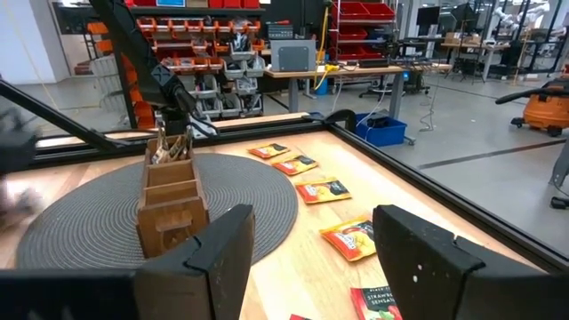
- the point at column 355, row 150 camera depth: 24.4 inches
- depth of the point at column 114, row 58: 88.5 inches
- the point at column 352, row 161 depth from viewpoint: 22.5 inches
